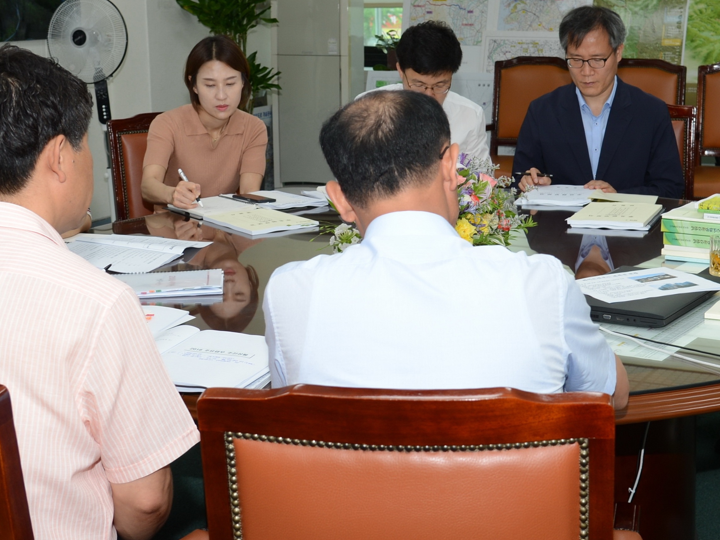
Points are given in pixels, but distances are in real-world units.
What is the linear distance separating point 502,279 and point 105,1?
4.20 metres

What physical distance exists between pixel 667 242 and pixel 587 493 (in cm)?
154

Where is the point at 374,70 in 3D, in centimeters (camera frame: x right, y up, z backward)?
(11, 142, -727)

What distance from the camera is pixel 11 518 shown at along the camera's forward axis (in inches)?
46.6

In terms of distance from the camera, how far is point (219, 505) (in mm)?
1131

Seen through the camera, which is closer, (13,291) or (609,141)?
(13,291)

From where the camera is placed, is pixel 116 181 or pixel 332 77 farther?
pixel 332 77

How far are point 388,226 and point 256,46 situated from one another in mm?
6379

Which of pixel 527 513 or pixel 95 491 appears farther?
pixel 95 491

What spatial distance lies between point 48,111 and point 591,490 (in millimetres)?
884

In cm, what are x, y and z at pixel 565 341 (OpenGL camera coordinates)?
(25, -9, -125)

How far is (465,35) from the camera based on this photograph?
20.7ft

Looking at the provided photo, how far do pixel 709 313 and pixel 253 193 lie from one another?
184 cm

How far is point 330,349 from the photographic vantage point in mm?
1250

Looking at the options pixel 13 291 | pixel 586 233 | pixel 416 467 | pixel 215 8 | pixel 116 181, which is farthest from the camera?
pixel 215 8

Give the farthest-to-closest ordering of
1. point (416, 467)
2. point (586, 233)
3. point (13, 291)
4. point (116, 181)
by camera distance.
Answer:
1. point (116, 181)
2. point (586, 233)
3. point (13, 291)
4. point (416, 467)

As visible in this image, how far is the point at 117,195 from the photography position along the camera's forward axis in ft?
12.0

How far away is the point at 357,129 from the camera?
4.51ft

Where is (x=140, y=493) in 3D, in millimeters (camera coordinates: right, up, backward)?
(-292, -299, -1398)

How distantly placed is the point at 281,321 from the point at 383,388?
0.90 ft

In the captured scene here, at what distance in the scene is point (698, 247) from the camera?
2.42 metres

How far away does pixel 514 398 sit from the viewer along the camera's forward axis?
1008mm

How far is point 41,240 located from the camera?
1.36 metres
